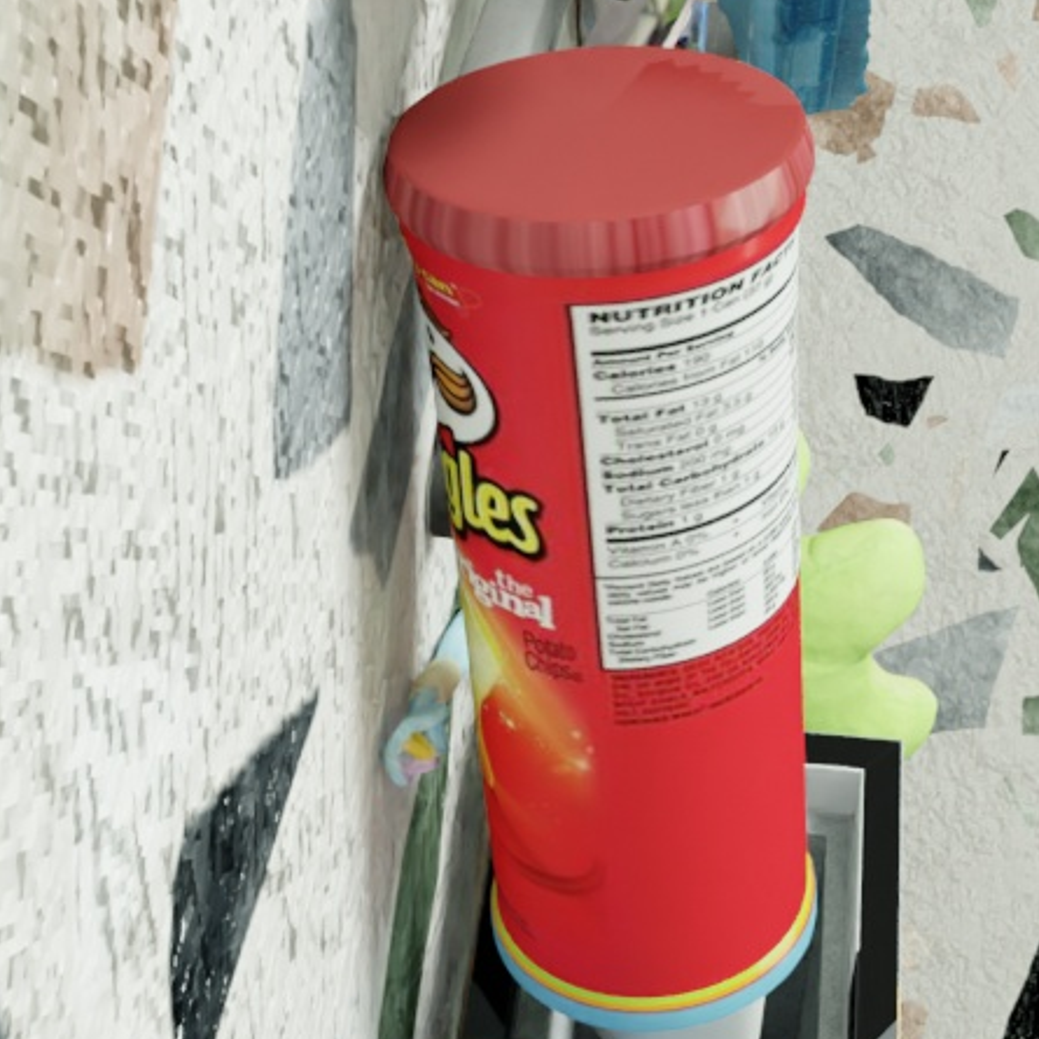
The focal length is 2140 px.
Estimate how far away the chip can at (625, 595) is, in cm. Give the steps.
Edges: (600, 49), (600, 1024)
Real size across the view ≈ 21.9 cm
Apparent size = 1024 - 49 = 975 px
Distance = focal length * real size / apparent size = 2140 * 21.9 / 975 = 48.1 cm
